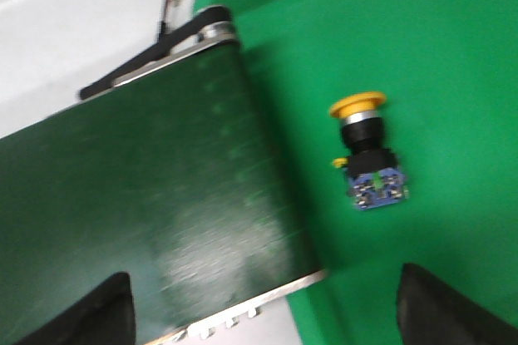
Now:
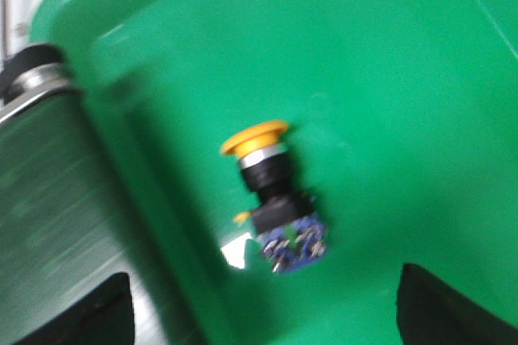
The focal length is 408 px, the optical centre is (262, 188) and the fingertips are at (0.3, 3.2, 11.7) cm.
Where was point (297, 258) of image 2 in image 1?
[379, 197]
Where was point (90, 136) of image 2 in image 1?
[244, 79]
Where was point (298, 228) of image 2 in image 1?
[382, 175]
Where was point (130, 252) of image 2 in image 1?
[263, 165]
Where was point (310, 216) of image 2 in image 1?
[394, 168]
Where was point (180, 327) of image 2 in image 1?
[294, 223]
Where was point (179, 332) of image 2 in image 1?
[292, 226]
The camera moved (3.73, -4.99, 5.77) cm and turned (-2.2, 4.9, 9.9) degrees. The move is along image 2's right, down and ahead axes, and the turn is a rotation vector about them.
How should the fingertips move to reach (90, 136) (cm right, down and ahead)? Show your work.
Match in image 1: (244, 79)
Lens distortion: small
With the camera's turn undone = (244, 79) rotated by (2.2, -4.9, -9.9) degrees = (188, 69)
Disparity in x = 188 - 90 = 98 px
Pixels from centre = 188 - 262 = -74 px
Depth = (focal length · move right - pixels from centre · move ahead) / disparity = (408 · 3.73 - (-74) · 5.77) / 98 = (1521.84 - (-426.98)) / 98 = 1948.82 / 98 = 19.9 cm
Right of the camera = (x - centre x) · depth / focal length = (90 - 262) · 19.9 / 408 = -8.4 cm
Down from the camera = (y - centre y) · depth / focal length = (136 - 188) · 19.9 / 408 = -2.5 cm
From the fingertips = (right, down, depth) - fingertips = (-8.4, -2.5, 19.9) - (0.3, 3.2, 11.7) = (-8.7, -5.7, 8.2) cm
Is that point where the fingertips would close? no
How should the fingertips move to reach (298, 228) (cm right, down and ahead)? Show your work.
Match in image 1: (382, 175)
Lens distortion: small
With the camera's turn undone = (382, 175) rotated by (2.2, -4.9, -9.9) degrees = (340, 143)
Disparity in y = 143 - 228 = -85 px
Pixels from centre = 143 - 188 = -45 px
Depth = (focal length · move down - pixels from centre · move ahead) / disparity = (408 · (-4.99) - (-45) · 5.77) / (-85) = (-2035.92 - (-259.65)) / (-85) = -1776.27 / (-85) = 20.9 cm
Right of the camera = (x - centre x) · depth / focal length = (298 - 262) · 20.9 / 408 = 1.8 cm
Down from the camera = (y - centre y) · depth / focal length = (228 - 188) · 20.9 / 408 = 2.0 cm
From the fingertips = (right, down, depth) - fingertips = (1.8, 2.0, 20.9) - (0.3, 3.2, 11.7) = (1.5, -1.2, 9.2) cm
Is that point where the fingertips would close? no
